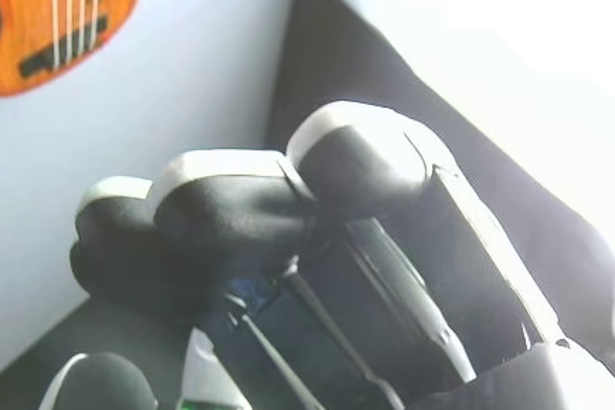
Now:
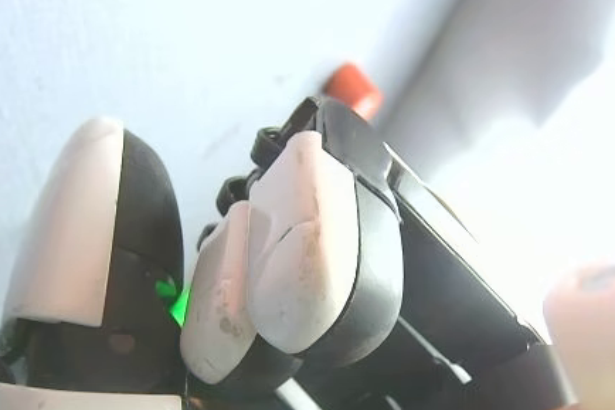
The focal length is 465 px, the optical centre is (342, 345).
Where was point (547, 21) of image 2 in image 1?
out of view
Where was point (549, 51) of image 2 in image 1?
out of view
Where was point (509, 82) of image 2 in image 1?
out of view
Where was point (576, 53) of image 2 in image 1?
out of view
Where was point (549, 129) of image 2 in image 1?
out of view
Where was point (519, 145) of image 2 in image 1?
out of view
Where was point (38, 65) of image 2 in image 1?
out of view
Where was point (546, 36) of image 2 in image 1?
out of view
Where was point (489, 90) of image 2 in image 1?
out of view
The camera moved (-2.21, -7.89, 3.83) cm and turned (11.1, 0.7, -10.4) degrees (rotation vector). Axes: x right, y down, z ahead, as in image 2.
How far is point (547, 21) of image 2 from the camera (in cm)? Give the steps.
Same point in image 1: out of view, so can't triangulate
Depth by eye: about 34.8 cm
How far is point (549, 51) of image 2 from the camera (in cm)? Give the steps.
Same point in image 1: out of view, so can't triangulate
Depth by eye: about 35.8 cm
